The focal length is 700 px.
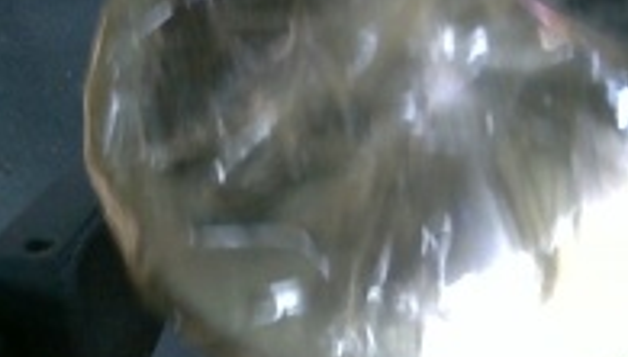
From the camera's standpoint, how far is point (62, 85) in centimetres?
18.3

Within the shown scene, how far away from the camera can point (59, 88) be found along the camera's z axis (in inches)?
7.20

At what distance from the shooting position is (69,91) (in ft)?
0.599

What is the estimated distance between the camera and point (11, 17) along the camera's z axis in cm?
19.3

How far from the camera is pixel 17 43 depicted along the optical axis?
0.621ft

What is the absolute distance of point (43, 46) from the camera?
18.8 cm
